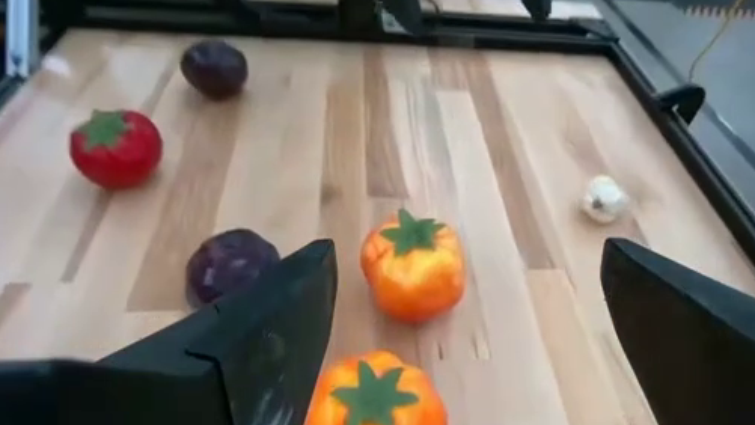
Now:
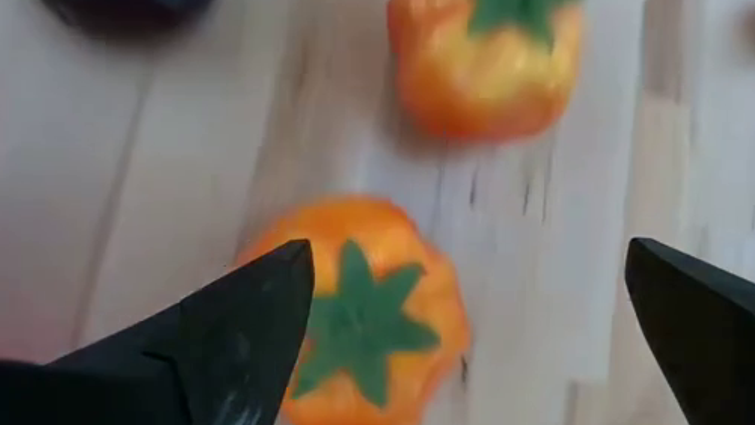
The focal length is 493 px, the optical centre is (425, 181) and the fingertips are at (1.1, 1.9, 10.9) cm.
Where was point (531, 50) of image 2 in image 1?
[427, 255]
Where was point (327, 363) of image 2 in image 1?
[359, 419]
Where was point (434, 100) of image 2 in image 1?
[392, 294]
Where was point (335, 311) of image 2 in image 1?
[359, 395]
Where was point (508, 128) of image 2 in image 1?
[436, 298]
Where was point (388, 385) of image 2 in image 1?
[395, 424]
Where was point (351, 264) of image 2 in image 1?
[364, 370]
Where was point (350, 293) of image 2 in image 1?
[365, 385]
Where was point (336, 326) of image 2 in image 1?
[361, 402]
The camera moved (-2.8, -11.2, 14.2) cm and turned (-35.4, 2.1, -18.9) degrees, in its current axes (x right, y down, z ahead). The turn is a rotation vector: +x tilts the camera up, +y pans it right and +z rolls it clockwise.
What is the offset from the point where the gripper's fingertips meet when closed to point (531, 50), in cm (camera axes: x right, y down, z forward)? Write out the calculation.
Same point in image 1: (427, 255)
Lens distortion: small
Corrected for the turn = (427, 255) rotated by (35.4, -2.1, 18.9) degrees = (436, -70)
Parallax in y = -70 - 50 = -120 px
Pixels from centre = -70 - 181 = -251 px
Depth = (focal length * move down - pixels from centre * move ahead) / parallax = (493 * (-11.2) - (-251) * 14.2) / (-120) = (-5521.6 - (-3564.2)) / (-120) = -1957.4 / (-120) = 16.3 cm
Right of the camera = (x - centre x) * depth / focal length = (531 - 425) * 16.3 / 493 = 3.5 cm
Down from the camera = (y - centre y) * depth / focal length = (50 - 181) * 16.3 / 493 = -4.3 cm
Offset = (right, down, depth) - fingertips = (3.5, -4.3, 16.3) - (1.1, 1.9, 10.9) = (2.4, -6.2, 5.4) cm
Between the fingers? no
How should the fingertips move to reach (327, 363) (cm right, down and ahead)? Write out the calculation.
Same point in image 1: (359, 419)
Lens distortion: small
Corrected for the turn = (359, 419) rotated by (35.4, -2.1, 18.9) degrees = (326, 68)
Parallax in y = 68 - 363 = -295 px
Pixels from centre = 68 - 181 = -113 px
Depth = (focal length * move down - pixels from centre * move ahead) / parallax = (493 * (-11.2) - (-113) * 14.2) / (-295) = (-5521.6 - (-1604.6)) / (-295) = -3917 / (-295) = 13.3 cm
Right of the camera = (x - centre x) * depth / focal length = (327 - 425) * 13.3 / 493 = -2.6 cm
Down from the camera = (y - centre y) * depth / focal length = (363 - 181) * 13.3 / 493 = 4.9 cm
Offset = (right, down, depth) - fingertips = (-2.6, 4.9, 13.3) - (1.1, 1.9, 10.9) = (-3.7, 3.0, 2.4) cm
Between the fingers? no
